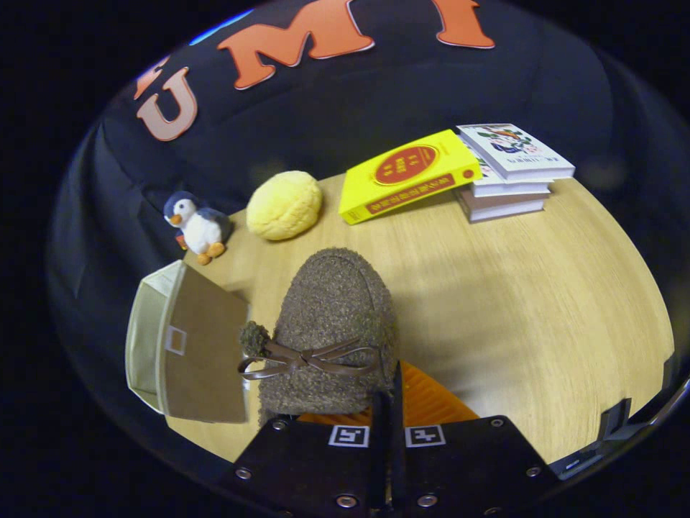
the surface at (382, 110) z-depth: 45.8 centimetres
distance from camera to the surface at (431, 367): 24.3 centimetres
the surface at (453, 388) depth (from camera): 21.6 centimetres
